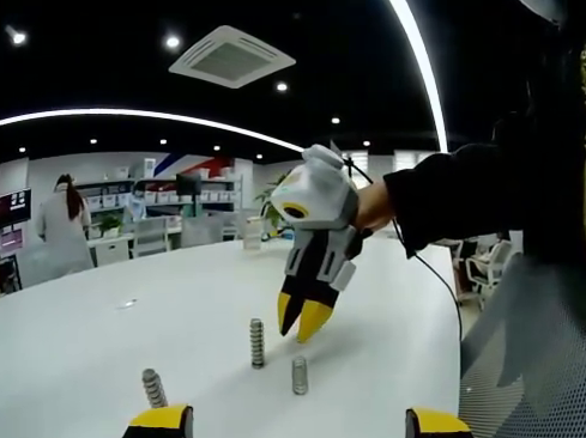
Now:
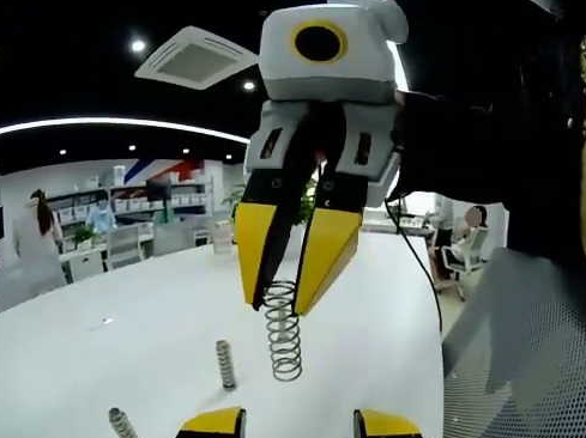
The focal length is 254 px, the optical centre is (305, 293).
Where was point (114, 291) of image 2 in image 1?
[141, 276]
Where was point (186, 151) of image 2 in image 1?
[217, 148]
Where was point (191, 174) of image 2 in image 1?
[221, 171]
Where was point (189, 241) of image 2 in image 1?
[217, 236]
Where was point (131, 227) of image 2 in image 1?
[159, 219]
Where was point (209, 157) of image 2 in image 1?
[239, 156]
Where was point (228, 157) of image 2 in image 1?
[259, 156]
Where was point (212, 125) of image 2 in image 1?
[245, 124]
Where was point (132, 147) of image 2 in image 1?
[163, 141]
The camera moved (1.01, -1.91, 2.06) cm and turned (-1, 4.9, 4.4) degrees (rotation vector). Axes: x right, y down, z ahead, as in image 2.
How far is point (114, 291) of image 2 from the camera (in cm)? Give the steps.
In image 1: (141, 276)
Lens distortion: too large to triangulate
Depth ~ 59.8 cm
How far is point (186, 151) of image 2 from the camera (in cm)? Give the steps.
In image 1: (217, 148)
Lens distortion: too large to triangulate
Depth ~ 518.2 cm
